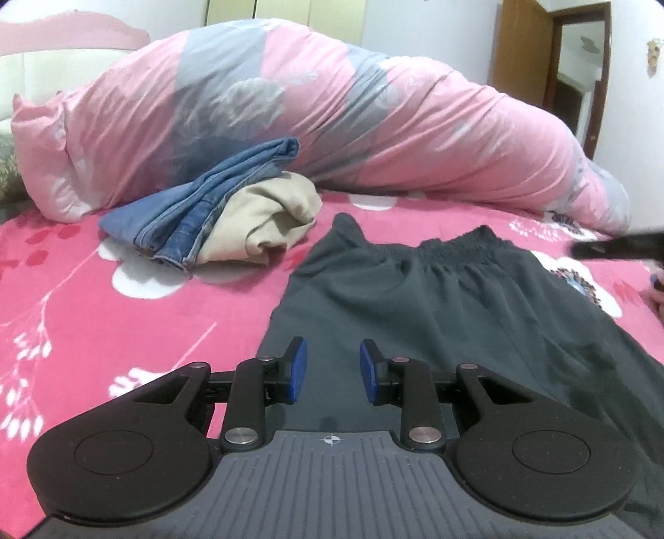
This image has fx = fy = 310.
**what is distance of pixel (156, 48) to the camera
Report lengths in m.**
0.319 m.

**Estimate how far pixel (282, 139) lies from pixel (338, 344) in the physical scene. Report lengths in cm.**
28.1 cm.

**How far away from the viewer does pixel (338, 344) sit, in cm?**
24.9 cm.

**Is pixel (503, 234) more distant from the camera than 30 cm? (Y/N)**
Y.

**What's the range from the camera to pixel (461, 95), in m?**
0.470 m.

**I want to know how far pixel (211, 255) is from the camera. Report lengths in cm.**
29.9 cm.

